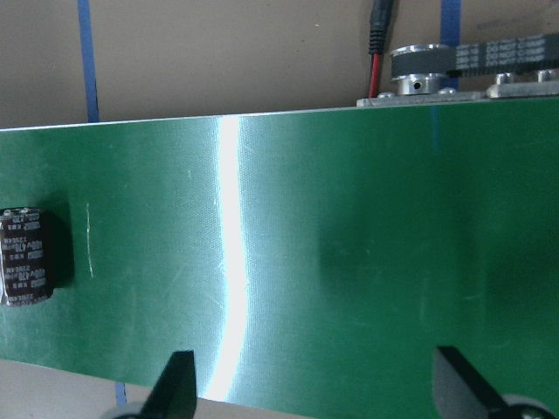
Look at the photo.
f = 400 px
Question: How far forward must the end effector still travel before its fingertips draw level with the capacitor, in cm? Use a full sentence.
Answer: Ignoring sideways offset, the capacitor is ahead of the fingertips along the gripper's axis by 6.7 centimeters.

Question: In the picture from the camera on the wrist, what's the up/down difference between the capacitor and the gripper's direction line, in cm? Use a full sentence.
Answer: In the wrist camera image, the vertical offset of the capacitor from the gripper's pointing line is 1.1 centimeters up.

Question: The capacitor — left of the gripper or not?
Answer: Yes

